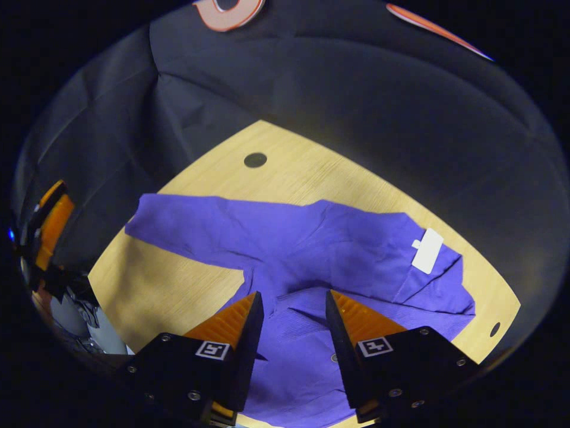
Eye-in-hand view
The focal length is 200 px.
**Locate a wooden tabletop and estimate the distance from the camera (m).**
(162, 291), 0.31 metres

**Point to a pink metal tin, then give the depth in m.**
I can't spot any pink metal tin.

**Locate a white tag and estimate the distance from the camera (m).**
(427, 250), 0.28 metres

